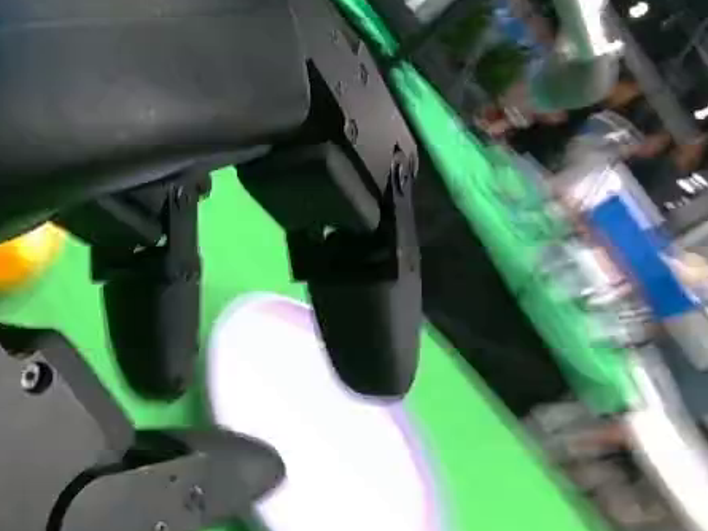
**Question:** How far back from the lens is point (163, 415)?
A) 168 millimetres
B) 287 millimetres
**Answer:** B

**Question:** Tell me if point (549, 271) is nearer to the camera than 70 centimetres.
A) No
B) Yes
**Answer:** A

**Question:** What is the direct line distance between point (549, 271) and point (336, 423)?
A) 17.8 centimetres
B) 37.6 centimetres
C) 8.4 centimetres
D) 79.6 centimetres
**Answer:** D

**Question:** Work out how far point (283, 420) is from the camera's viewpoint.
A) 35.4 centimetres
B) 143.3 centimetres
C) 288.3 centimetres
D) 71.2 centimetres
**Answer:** A

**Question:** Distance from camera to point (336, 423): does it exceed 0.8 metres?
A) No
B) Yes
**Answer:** A

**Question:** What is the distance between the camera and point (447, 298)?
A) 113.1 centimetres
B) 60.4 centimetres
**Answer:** A

